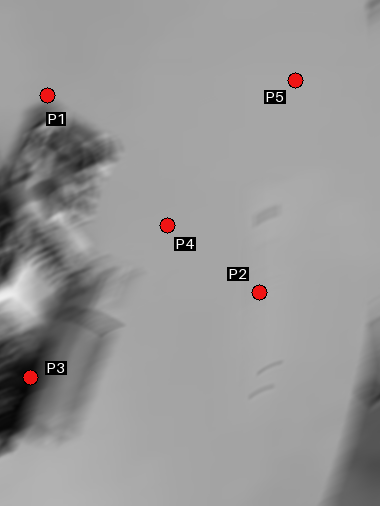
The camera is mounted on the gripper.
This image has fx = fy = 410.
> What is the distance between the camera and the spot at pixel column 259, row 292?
About 18.4 inches
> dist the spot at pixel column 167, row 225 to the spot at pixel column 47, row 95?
About 5.7 inches
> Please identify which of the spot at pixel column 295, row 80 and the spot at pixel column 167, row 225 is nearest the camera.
The spot at pixel column 167, row 225
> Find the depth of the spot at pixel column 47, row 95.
About 9.5 inches
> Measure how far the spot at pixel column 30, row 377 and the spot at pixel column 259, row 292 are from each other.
About 11.5 inches
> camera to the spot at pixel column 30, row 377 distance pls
About 9.5 inches
